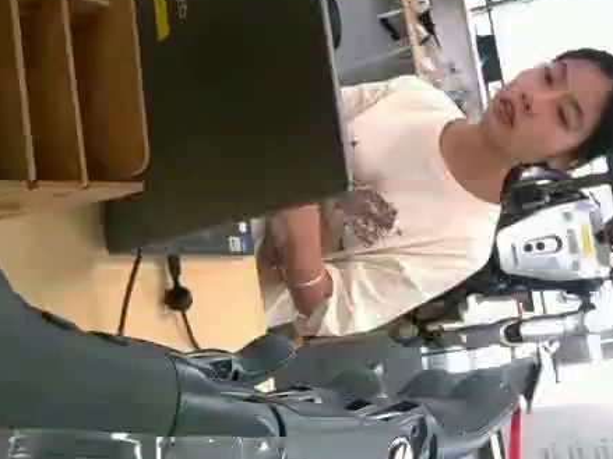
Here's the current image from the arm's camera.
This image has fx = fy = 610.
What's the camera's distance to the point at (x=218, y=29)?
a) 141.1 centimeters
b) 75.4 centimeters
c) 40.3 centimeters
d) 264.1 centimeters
c)
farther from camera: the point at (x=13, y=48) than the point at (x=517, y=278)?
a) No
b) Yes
a)
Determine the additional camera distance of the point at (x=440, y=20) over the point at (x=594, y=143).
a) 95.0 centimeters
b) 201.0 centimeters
b)
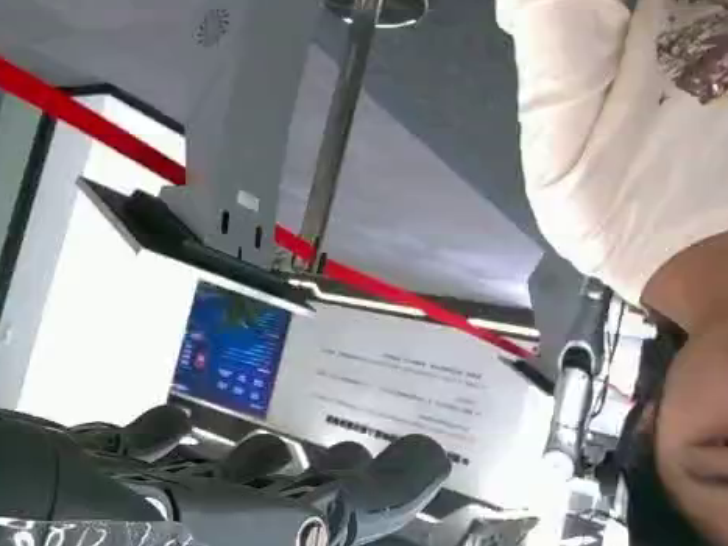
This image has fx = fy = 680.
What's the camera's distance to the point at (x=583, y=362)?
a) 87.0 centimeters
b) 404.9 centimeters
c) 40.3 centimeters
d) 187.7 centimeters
d)
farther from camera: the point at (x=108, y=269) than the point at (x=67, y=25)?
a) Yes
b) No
a)
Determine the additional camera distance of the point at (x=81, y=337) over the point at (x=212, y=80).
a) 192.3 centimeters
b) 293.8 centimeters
a)
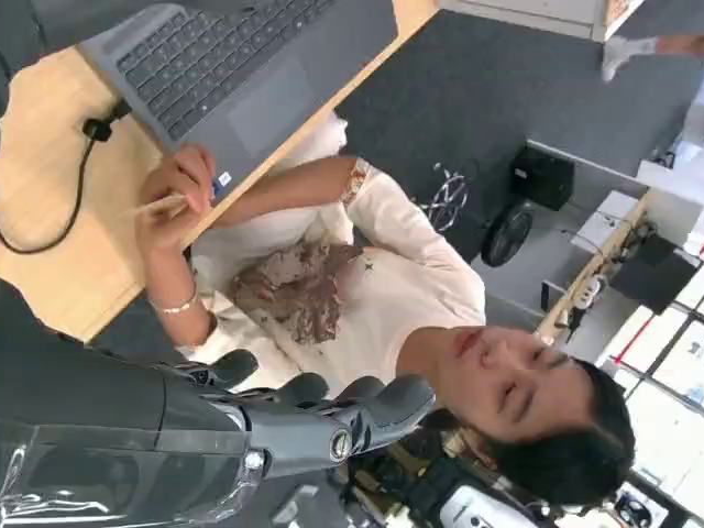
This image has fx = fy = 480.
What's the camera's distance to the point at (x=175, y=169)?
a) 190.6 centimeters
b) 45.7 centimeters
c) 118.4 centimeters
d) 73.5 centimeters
b)
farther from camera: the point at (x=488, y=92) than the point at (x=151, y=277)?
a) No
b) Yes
b)
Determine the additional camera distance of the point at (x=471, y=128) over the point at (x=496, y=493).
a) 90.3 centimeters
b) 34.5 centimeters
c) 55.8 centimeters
c)
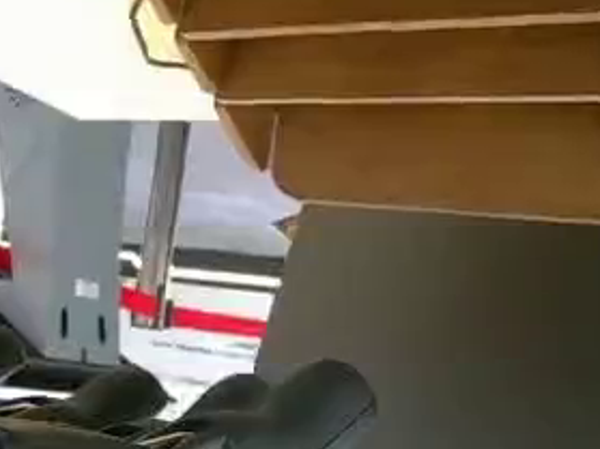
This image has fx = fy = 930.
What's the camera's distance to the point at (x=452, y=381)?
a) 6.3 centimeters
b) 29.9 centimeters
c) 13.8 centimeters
b)
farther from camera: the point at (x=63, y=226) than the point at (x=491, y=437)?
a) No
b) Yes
b)
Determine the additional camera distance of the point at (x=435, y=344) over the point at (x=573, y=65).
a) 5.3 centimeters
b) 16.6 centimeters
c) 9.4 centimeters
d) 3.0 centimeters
c)
